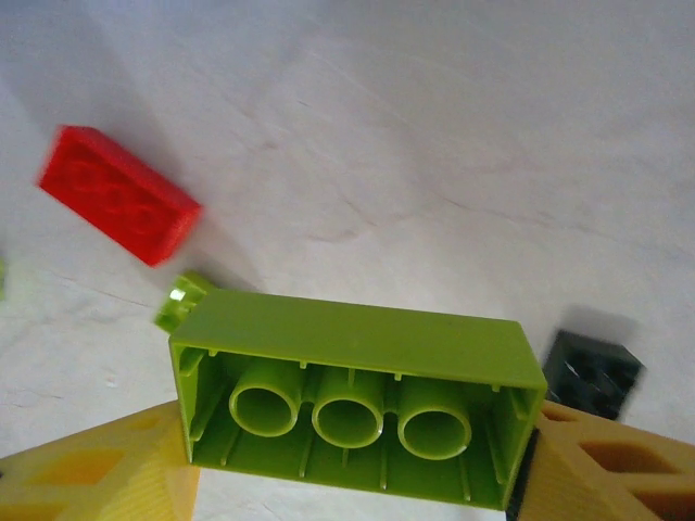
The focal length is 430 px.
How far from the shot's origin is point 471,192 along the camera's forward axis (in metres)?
0.186

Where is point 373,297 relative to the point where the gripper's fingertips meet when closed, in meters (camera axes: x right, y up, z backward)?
(0.013, 0.018, -0.112)

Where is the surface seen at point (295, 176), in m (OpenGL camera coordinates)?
(-0.021, 0.039, -0.194)

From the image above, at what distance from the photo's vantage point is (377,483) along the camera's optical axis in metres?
0.085

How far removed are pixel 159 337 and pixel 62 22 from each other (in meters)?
0.155

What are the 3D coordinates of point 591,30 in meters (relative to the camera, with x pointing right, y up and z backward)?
(0.097, 0.090, -0.164)

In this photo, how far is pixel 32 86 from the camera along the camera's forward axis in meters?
0.200

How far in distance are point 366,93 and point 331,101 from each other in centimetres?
1.5

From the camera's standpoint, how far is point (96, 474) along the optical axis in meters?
0.066

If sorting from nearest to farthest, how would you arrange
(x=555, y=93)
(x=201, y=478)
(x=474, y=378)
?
(x=474, y=378) < (x=555, y=93) < (x=201, y=478)

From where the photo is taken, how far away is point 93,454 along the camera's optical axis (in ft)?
0.226

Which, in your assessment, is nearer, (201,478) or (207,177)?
(207,177)

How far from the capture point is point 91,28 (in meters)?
0.189

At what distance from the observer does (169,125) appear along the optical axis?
0.642 ft

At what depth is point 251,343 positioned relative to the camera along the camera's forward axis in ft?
0.250

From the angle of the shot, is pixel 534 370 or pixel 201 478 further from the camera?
pixel 201 478

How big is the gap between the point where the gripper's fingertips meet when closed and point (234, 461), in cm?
2.5

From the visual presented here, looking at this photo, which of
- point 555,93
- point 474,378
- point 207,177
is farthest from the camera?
point 207,177

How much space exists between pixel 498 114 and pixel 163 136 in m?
0.150

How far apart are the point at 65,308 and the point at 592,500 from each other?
251 millimetres

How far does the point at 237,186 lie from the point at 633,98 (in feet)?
0.559

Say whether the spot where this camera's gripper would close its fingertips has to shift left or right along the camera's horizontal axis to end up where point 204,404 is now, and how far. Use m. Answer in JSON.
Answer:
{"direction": "left", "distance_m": 0.030}

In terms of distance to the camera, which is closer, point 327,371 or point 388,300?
point 327,371

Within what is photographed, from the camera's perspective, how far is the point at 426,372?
7.2 centimetres

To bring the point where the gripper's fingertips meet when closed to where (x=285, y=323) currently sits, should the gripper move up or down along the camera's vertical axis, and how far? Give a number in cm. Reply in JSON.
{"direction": "up", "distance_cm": 2.3}

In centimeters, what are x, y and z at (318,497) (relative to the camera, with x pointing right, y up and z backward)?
(-1.3, -13.3, -24.0)

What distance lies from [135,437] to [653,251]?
8.05 inches
